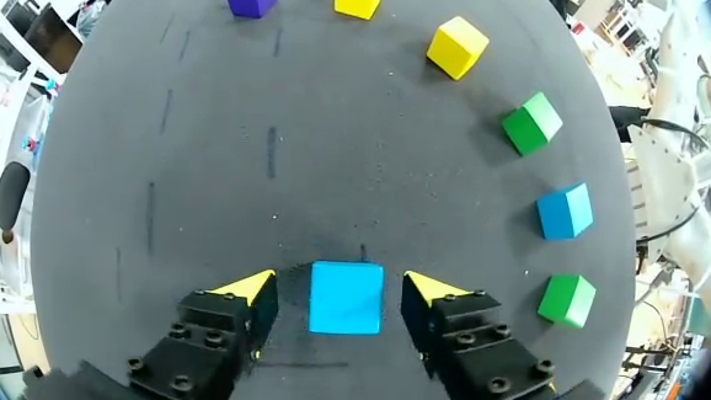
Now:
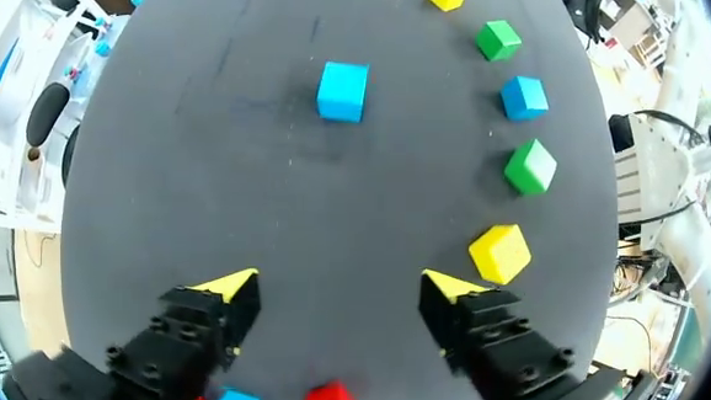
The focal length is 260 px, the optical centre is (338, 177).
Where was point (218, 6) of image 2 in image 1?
[134, 110]
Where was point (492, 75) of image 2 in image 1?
[525, 172]
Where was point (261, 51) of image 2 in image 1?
[199, 199]
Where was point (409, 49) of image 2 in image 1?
[419, 165]
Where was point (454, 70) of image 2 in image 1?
[482, 184]
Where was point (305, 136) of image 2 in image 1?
[295, 337]
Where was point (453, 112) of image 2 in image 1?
[485, 254]
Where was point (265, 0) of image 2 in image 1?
[192, 96]
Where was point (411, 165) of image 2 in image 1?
hidden
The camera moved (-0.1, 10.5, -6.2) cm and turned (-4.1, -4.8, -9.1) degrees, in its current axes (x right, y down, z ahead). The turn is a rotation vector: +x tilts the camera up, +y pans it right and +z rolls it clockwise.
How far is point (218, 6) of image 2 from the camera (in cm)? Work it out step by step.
Match in image 1: (134, 110)
Lens distortion: too large to triangulate
Depth ≈ 22.5 cm
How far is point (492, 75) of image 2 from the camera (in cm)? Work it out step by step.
Match in image 1: (525, 172)
Lens distortion: too large to triangulate
Depth ≈ 20.1 cm
